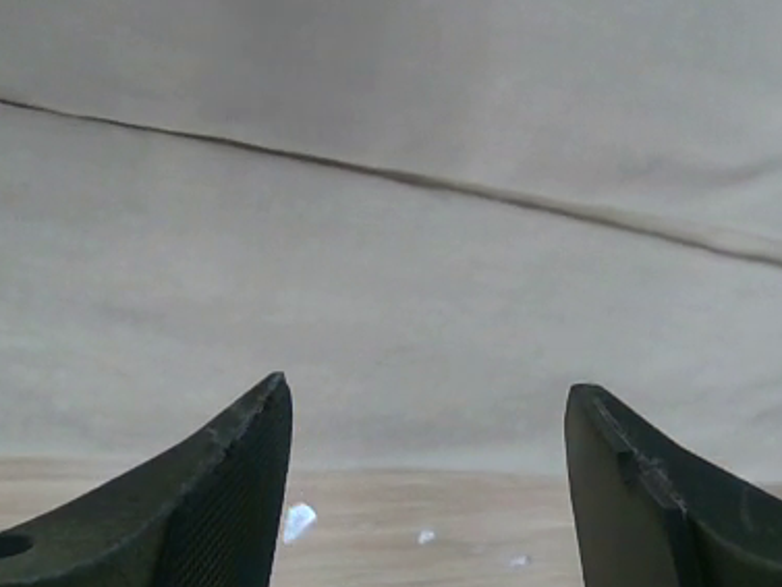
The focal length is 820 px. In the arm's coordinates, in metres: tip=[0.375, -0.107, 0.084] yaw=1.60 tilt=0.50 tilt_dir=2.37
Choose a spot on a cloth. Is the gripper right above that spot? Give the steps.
Cloth: pixel (409, 1)
Spot straight below the gripper: (342, 245)
Offset right in the image ≈ 0.018 m
Offset up in the image ≈ 0.058 m
Image right, in the arm's axes = (cos(yaw), sin(yaw)) = (cos(1.60), sin(1.60)) = (-0.029, 1.000)
Image up, in the arm's axes = (-sin(yaw), cos(yaw)) = (-1.000, -0.029)
Move = offset right × image right + offset up × image up = 0.018 × (-0.029, 1.000) + 0.058 × (-1.000, -0.029) = (-0.059, 0.016) m
New position = tip + move = (0.375, -0.107) + (-0.059, 0.016) = (0.316, -0.091) m
Length of the move = √((-0.059)² + 0.016²) = 0.061 m
Lined up (within 0.02 m)? 0.061 ≥ 0.02, so no
